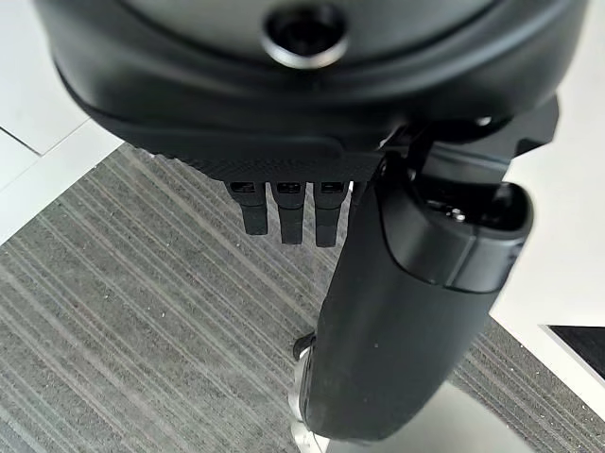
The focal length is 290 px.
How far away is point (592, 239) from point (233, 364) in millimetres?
565

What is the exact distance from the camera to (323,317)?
0.256ft

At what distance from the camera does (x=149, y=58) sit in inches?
1.72

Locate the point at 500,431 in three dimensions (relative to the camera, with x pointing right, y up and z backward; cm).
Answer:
(11.9, -12.5, -18.3)

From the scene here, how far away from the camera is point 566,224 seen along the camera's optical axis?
1.093ft

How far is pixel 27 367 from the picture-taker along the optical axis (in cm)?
48.7

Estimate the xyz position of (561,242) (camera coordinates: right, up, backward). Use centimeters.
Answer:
(30.8, -0.6, -35.7)

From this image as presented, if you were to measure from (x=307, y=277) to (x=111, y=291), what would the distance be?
0.365 meters

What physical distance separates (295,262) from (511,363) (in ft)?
1.645

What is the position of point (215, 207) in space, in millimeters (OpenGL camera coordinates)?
(-205, 62, -580)

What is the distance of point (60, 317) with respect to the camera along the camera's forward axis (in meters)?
0.509

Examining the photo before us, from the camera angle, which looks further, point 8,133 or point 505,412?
point 505,412

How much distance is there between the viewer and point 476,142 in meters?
0.055

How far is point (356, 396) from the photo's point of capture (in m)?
0.076

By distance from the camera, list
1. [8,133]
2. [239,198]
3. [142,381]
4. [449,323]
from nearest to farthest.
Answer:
[449,323] → [239,198] → [8,133] → [142,381]

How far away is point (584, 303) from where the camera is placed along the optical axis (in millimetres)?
402

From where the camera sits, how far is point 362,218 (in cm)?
6.3

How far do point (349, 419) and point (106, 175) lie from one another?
664 mm

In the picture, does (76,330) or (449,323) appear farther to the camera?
(76,330)

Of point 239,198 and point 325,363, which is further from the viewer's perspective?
point 239,198

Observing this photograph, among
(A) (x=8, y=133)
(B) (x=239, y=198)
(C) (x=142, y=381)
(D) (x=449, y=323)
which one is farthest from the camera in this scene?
(C) (x=142, y=381)

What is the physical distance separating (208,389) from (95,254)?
328mm

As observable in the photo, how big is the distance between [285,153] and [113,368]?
619 mm
